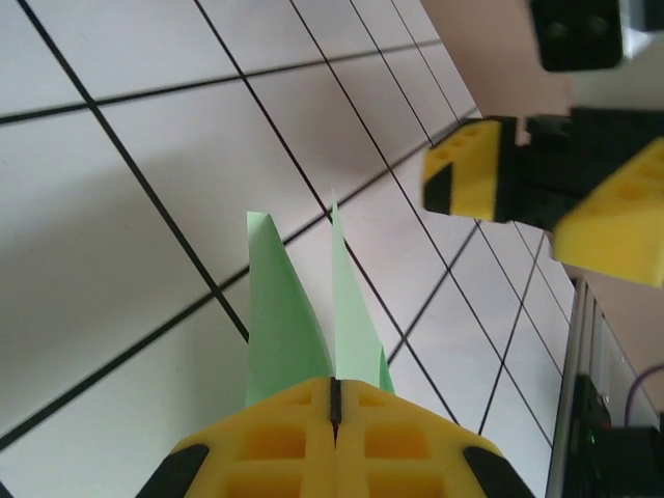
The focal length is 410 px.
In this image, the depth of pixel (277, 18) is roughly 11.8 inches.
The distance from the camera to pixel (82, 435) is 5.5 inches.
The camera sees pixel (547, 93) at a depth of 22.2 inches.
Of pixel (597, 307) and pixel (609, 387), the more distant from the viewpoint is pixel (597, 307).
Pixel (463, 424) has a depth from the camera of 11.6 inches.
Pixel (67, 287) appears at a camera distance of 6.0 inches.
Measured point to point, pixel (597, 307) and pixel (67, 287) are 28.1 inches apart.
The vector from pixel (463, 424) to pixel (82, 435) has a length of 9.7 inches.
